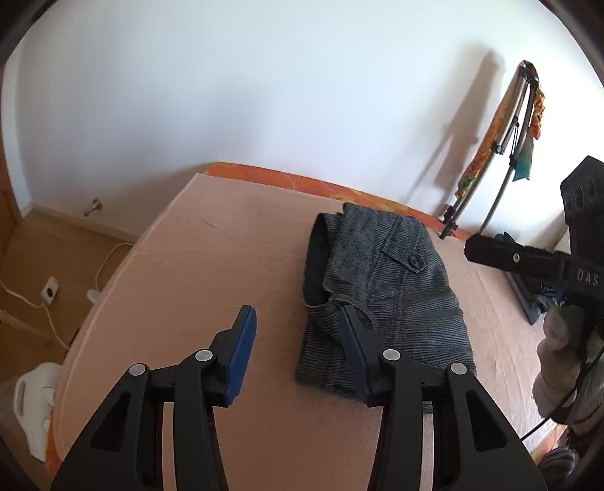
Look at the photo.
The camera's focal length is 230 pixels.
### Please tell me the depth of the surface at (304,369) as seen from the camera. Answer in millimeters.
189mm.

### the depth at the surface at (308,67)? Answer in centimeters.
34.0cm.

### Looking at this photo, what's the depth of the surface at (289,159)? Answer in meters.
0.485m.

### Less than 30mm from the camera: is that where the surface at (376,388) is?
No.

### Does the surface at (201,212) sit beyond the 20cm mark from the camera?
Yes.

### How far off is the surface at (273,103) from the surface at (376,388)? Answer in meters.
0.485m.

